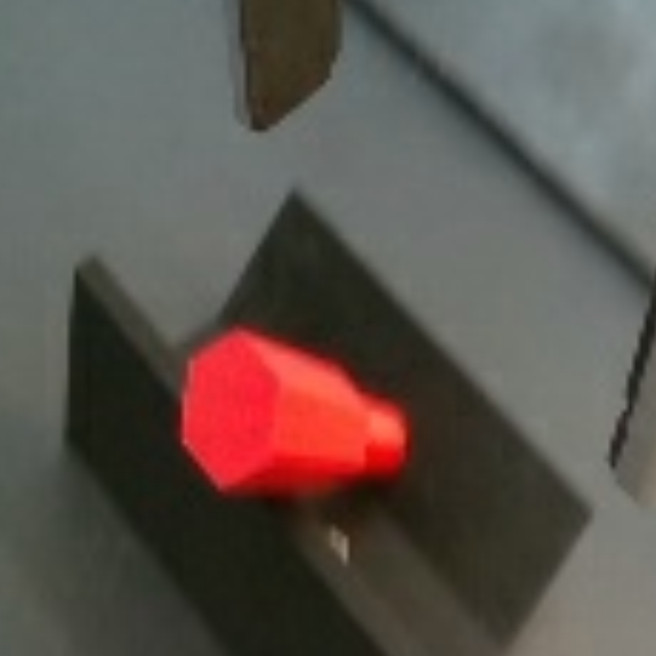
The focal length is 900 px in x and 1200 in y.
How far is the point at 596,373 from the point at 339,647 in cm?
17.9

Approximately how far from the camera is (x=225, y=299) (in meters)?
0.307

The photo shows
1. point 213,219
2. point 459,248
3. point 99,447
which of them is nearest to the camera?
point 99,447

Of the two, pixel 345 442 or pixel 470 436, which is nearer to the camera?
pixel 345 442

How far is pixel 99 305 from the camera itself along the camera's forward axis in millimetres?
223

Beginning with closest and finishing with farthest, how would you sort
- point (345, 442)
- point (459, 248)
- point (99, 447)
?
point (345, 442), point (99, 447), point (459, 248)

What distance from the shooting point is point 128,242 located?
1.017ft

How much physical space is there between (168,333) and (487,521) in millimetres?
111

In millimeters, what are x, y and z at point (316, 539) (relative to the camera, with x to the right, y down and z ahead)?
(-2, 35, 197)

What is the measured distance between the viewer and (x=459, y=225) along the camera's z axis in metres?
0.369

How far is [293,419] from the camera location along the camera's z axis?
175 millimetres

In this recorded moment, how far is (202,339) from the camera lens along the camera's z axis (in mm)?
285

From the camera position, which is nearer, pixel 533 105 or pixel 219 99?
pixel 219 99

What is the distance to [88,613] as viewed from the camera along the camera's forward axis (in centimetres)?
22.8

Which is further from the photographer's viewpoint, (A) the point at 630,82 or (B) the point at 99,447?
(A) the point at 630,82

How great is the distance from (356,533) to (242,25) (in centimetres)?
13.5

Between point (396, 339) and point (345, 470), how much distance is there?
6.2 centimetres

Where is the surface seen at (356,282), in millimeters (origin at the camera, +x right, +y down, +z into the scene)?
(9, -10, 274)

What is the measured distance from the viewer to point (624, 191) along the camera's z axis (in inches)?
15.14

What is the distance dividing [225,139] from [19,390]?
0.127 m

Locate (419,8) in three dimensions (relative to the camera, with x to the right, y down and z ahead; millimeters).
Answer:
(44, -113, 430)

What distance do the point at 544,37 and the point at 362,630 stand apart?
0.280 metres

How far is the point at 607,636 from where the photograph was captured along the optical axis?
0.876 feet
